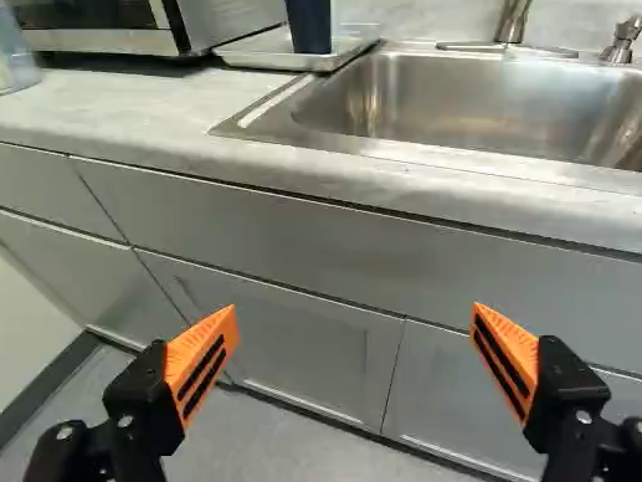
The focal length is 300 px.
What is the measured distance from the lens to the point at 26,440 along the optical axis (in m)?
0.824

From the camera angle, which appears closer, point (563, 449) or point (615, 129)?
point (563, 449)

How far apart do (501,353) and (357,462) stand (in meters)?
0.796

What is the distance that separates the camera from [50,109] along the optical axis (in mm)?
464

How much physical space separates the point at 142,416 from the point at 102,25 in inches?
25.24

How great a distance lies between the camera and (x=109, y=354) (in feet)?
3.387

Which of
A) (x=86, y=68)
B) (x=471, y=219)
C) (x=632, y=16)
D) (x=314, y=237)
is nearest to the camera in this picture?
(x=471, y=219)

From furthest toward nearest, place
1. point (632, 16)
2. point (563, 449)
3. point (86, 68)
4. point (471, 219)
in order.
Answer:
point (86, 68), point (632, 16), point (471, 219), point (563, 449)

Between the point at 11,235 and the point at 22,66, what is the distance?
1.195 ft

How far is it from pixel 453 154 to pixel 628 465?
0.797ft

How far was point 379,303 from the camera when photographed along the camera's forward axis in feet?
1.175

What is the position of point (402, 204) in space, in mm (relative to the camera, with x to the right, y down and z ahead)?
(76, -34, 271)

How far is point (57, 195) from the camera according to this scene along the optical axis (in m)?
0.514

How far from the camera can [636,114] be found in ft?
1.414

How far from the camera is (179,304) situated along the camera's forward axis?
57.2 centimetres

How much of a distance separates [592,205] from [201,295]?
0.526 metres

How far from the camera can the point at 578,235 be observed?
0.723 ft

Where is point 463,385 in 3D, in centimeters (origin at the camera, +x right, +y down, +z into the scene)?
(20.6, 21.0, 40.6)

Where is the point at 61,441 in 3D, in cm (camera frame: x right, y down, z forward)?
(-8.7, 6.7, 10.5)

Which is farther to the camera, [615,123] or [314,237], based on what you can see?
[615,123]

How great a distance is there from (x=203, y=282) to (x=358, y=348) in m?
0.264

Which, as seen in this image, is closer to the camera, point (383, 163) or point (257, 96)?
point (383, 163)

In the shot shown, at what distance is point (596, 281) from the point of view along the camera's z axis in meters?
0.232
